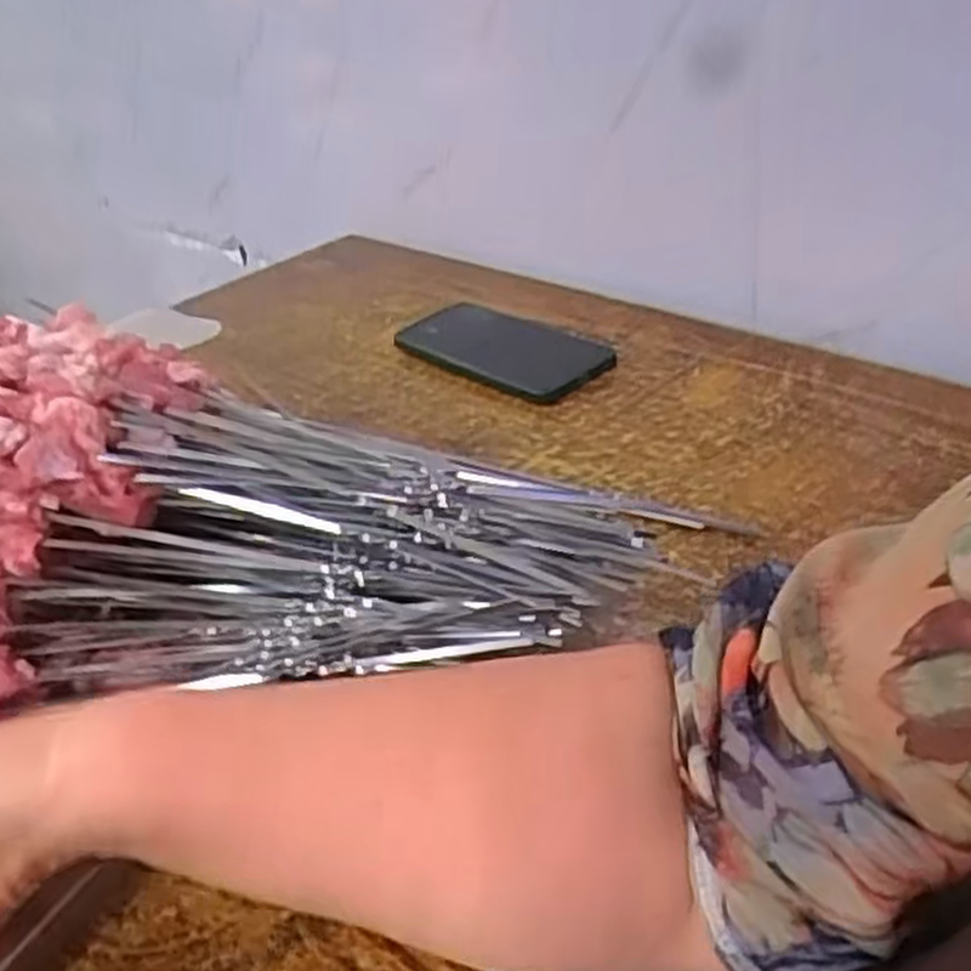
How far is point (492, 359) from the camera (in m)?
0.704
